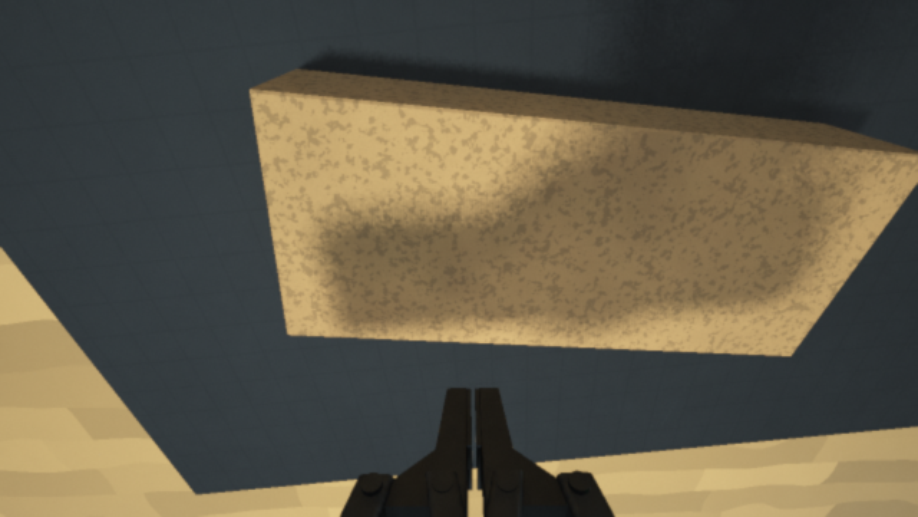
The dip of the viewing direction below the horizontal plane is 58 degrees.
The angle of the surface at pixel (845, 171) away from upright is 90 degrees.
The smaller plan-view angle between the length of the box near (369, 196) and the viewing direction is 80 degrees.
